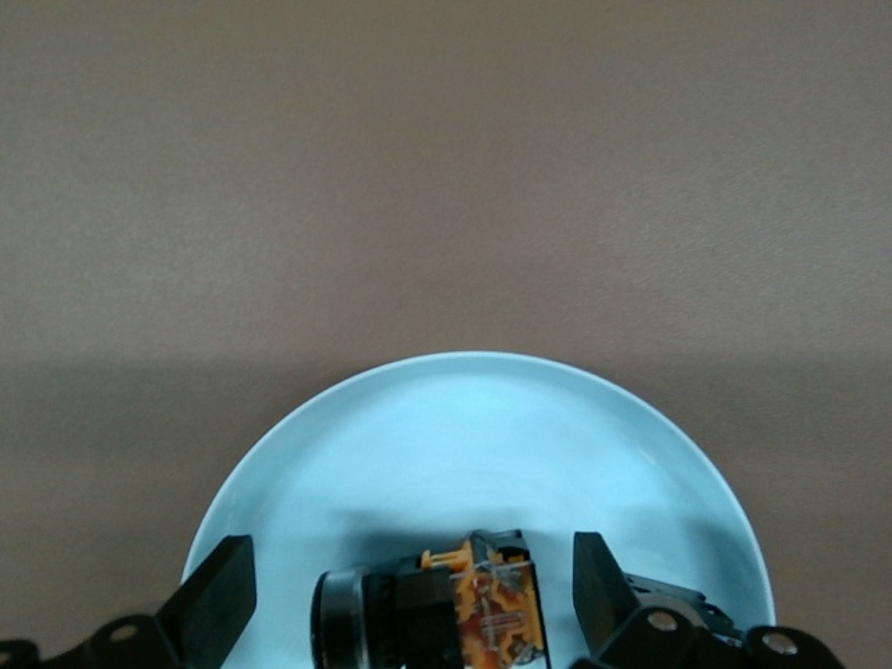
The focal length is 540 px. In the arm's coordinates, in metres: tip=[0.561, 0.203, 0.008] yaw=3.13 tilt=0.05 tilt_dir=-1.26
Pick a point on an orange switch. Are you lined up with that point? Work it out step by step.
Orange switch: at (474, 615)
Where the gripper would land: (416, 544)
Gap right in the picture ≈ 0.017 m
Gap up in the picture ≈ -0.013 m
Picture right, in the arm's axes = (cos(yaw), sin(yaw)) = (cos(3.13), sin(3.13)) = (-1.000, 0.012)
Picture up, in the arm's axes = (-sin(yaw), cos(yaw)) = (-0.012, -1.000)
Move = gap right × picture right + gap up × picture up = 0.017 × (-1.000, 0.012) + (-0.013) × (-0.012, -1.000) = (-0.017, 0.013) m
New position = tip + move = (0.561, 0.203) + (-0.017, 0.013) = (0.544, 0.216) m
Distance to move = √((-0.017)² + 0.013²) = 0.021 m
Lined up (within 0.02 m)? 0.021 ≥ 0.02, so no
